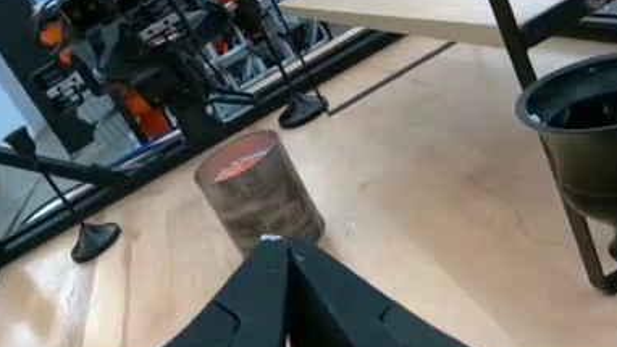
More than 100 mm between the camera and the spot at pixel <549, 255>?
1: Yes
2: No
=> 1
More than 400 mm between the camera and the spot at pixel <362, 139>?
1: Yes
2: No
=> 1
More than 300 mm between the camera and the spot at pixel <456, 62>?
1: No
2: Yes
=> 2
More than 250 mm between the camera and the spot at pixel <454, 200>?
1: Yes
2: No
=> 1
